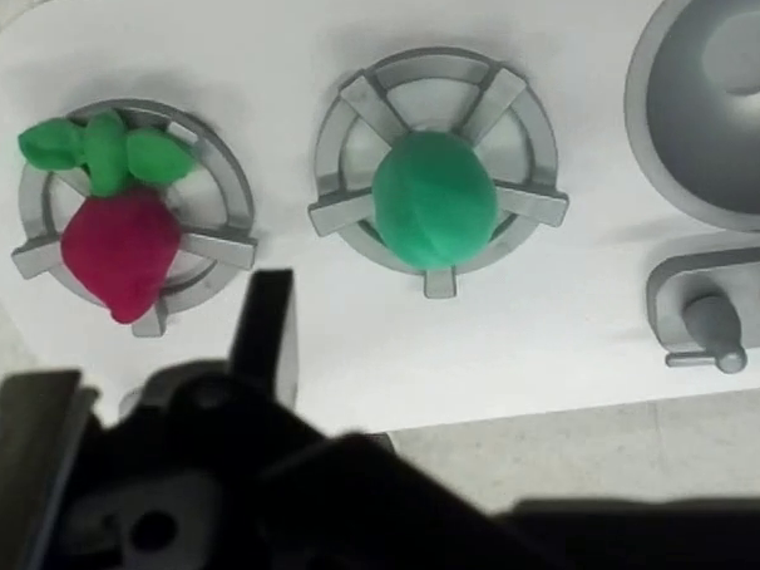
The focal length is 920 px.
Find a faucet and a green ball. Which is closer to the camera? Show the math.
Faucet: at (749, 285), depth ≈ 50.7 cm
Green ball: at (437, 201), depth ≈ 44.0 cm
Depths: 44.0 < 50.7
Closer to the camera: green ball
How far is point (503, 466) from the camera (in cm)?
113.5
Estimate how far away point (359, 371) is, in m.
0.56
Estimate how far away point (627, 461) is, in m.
1.12
